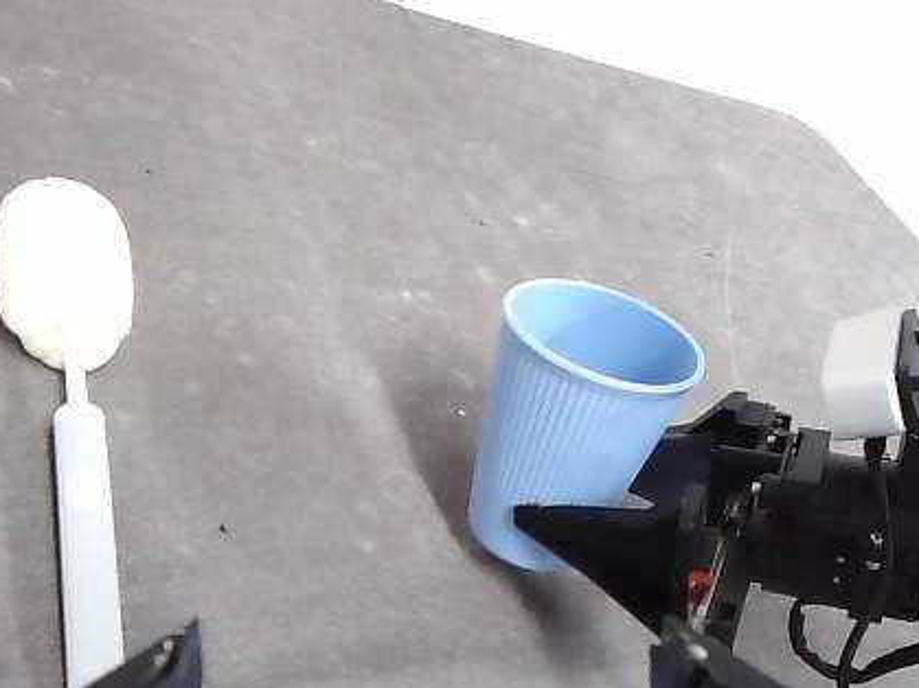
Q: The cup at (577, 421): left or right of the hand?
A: Right.
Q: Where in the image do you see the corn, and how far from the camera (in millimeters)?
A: Not in the image.
